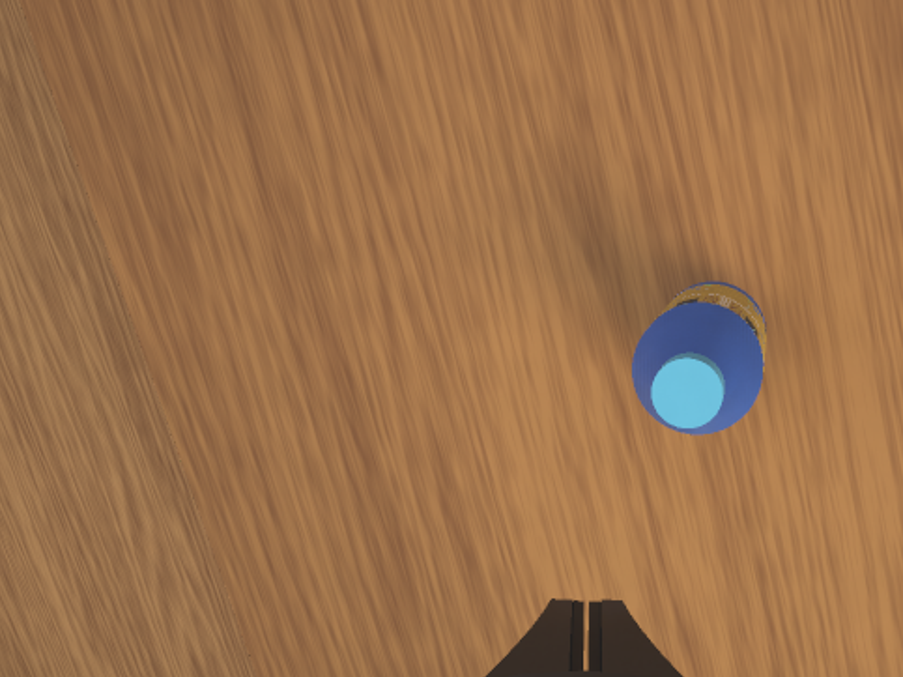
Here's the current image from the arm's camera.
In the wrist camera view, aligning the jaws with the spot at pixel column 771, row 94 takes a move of 4 inches right and 3 inches up.
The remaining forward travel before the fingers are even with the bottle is 10 inches.
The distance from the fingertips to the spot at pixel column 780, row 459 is 16 inches.
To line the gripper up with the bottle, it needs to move 2 inches right.
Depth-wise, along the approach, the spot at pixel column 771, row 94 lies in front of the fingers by 16 inches.
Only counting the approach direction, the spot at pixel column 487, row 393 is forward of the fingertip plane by 16 inches.
